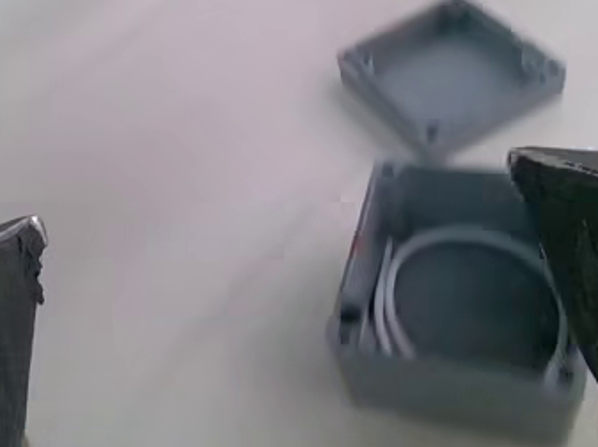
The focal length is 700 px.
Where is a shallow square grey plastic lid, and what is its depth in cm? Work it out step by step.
Location: (449, 75)
Edges: (376, 113), (519, 37)
Apparent span = sqrt((519 - 376)^2 + (113 - 37)^2) = 162 px
Real span ≈ 7.7 cm
Distance = focal length * real span / apparent span = 700 * 7.7 / 162 = 33.3 cm
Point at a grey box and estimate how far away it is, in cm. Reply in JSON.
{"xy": [481, 316], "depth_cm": 23.0}
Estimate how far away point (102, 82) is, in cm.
37.3
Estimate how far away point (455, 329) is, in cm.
22.9
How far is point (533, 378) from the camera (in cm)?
19.1
